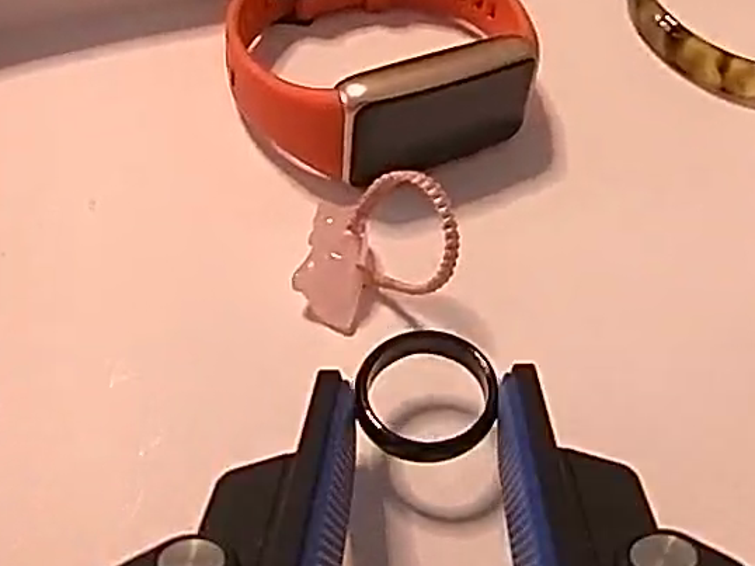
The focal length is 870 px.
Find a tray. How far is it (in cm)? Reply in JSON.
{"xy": [79, 332], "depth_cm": 14.4}
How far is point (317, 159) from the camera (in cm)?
16.6
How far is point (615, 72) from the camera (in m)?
0.207
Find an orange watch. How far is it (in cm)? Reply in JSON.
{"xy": [430, 110], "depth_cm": 16.4}
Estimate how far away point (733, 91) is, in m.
0.206
